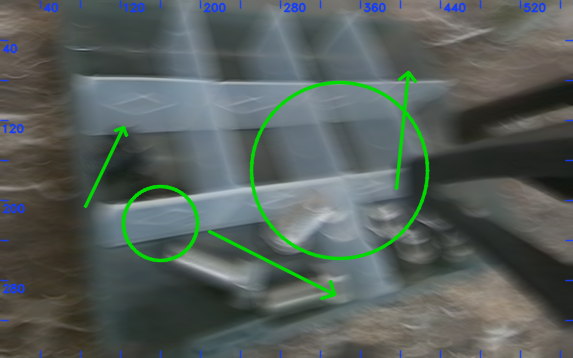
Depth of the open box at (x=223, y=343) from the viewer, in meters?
0.224 m

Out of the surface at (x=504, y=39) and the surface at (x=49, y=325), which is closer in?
The surface at (x=49, y=325)

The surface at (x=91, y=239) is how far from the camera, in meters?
0.212 m

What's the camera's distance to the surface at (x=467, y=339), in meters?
0.370 m

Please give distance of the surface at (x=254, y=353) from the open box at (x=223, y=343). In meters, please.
0.063 m

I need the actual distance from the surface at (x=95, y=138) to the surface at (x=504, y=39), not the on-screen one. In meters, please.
0.512 m

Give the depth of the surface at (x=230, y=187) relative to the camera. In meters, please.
0.255 m

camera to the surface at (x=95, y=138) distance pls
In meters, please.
0.273 m

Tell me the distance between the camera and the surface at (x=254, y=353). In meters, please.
0.282 m

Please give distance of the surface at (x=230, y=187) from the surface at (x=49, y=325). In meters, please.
0.107 m

